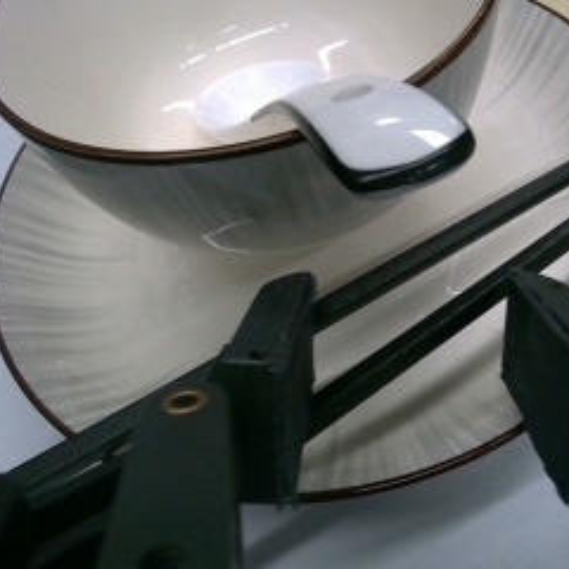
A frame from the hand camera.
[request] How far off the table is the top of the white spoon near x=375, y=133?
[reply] 89 millimeters
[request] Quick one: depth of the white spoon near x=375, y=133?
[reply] 63 millimeters
